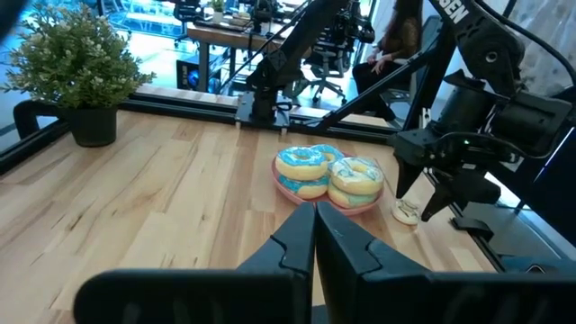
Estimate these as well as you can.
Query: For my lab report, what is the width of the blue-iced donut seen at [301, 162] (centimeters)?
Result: 8.3 cm
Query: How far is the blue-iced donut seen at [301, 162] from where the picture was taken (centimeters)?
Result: 46.7 cm
